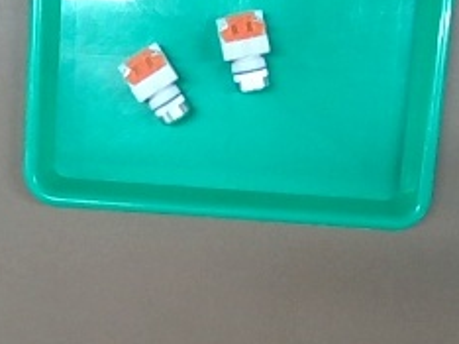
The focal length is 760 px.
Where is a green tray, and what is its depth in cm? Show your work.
Pixel: (334, 146)
Edges: (29, 45), (442, 74)
Size in the image = sqrt((442 - 29)^2 + (74 - 45)^2) = 414 px
Physical size ≈ 33.8 cm
Distance from the camera = focal length * physical size / size in the image = 760 * 33.8 / 414 = 62.0 cm
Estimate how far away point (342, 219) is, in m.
0.637
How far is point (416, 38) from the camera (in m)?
0.632
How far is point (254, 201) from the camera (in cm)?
64.6
